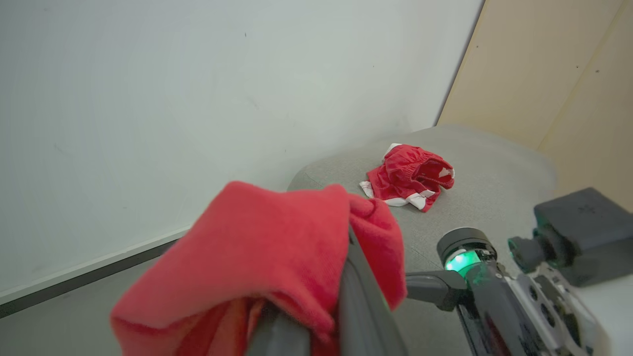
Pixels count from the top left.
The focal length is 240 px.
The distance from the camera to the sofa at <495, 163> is 68.4 centimetres.
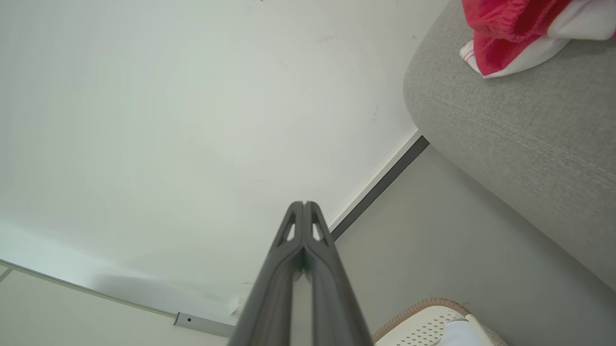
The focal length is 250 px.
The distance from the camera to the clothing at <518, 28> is 17.1 centimetres.
